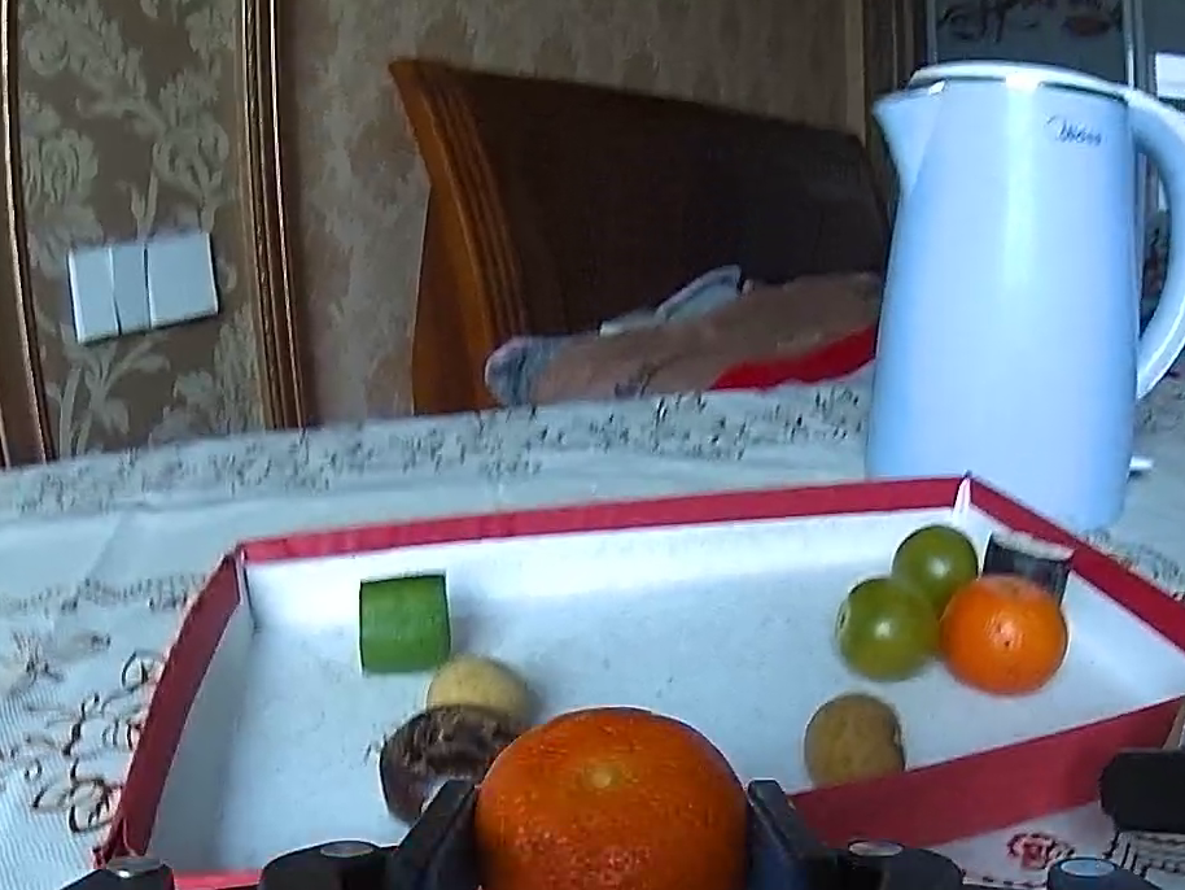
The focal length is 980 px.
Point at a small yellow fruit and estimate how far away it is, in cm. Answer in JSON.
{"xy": [472, 681], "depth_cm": 27.6}
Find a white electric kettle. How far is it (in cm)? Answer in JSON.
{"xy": [1011, 371], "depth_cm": 43.6}
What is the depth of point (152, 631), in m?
0.363
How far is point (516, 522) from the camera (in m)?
0.374
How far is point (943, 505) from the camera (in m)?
0.413
